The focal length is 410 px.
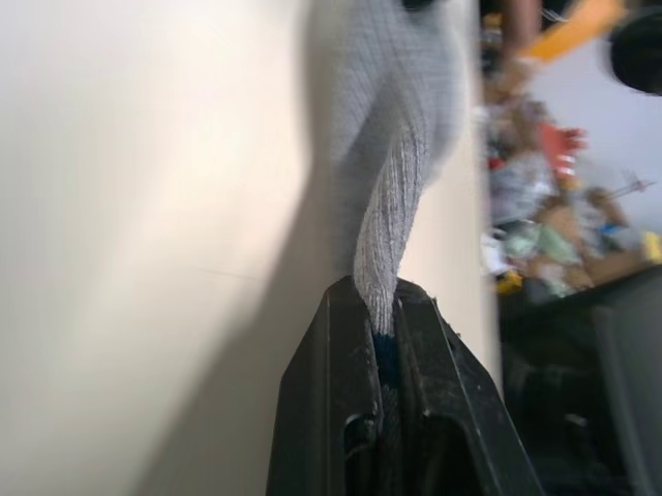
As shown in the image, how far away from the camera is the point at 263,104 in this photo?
110 mm

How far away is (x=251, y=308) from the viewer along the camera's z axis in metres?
0.090

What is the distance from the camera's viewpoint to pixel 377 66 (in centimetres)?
11.3

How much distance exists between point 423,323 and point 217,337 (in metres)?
0.041

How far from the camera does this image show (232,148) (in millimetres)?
100

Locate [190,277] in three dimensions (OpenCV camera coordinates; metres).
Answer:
(-0.029, 0.006, 0.084)

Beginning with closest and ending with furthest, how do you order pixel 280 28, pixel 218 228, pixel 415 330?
1. pixel 415 330
2. pixel 218 228
3. pixel 280 28

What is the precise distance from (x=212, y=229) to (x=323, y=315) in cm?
3.4

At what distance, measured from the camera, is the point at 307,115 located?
119 millimetres

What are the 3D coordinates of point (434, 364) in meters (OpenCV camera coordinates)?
(0.016, 0.018, 0.063)

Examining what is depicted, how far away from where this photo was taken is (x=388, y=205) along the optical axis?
89mm

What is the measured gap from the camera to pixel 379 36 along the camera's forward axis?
11.6 centimetres

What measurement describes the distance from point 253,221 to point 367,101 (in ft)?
0.150

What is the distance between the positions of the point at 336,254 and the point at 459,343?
0.044m

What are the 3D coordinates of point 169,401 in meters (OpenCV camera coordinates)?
(-0.029, 0.028, 0.073)

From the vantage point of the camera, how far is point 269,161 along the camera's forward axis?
10.5cm

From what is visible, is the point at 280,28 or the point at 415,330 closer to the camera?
the point at 415,330

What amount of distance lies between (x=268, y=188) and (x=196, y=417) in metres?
0.055

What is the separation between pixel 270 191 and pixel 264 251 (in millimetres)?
16

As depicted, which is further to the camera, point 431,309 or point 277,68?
point 277,68

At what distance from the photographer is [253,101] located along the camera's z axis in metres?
0.109

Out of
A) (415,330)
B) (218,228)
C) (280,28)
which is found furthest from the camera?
(280,28)
